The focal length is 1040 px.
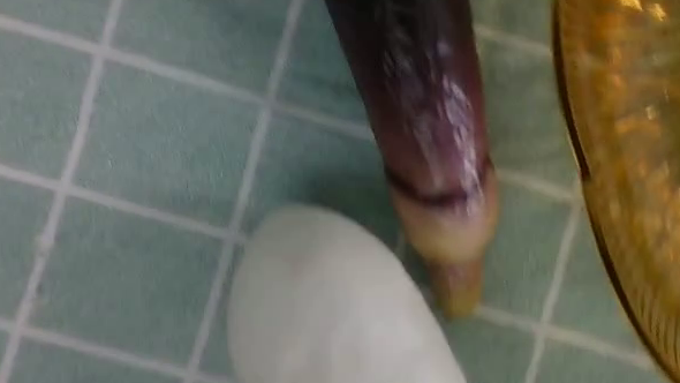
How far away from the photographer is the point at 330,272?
0.881ft

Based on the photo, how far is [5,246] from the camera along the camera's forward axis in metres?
0.298

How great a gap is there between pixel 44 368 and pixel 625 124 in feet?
0.584

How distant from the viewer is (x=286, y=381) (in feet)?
0.861

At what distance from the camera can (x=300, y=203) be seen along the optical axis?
30.4cm

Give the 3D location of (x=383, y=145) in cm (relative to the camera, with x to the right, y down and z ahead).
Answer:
(1.2, -1.2, 28.0)

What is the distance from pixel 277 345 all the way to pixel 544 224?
9.3 cm

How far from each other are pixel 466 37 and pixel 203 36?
0.080 m

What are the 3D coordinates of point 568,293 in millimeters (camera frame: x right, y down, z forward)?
(69, 31, 307)

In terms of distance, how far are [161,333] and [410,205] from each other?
8.0 cm

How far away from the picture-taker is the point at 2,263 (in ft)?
0.977

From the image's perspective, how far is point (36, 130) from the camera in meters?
0.302

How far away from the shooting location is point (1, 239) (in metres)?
0.299

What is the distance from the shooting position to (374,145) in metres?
0.308

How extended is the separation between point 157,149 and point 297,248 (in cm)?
5.6

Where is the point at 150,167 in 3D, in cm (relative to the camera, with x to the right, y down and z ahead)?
(-5.4, -0.7, 30.3)

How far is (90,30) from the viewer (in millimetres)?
306

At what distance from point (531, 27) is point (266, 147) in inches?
3.48
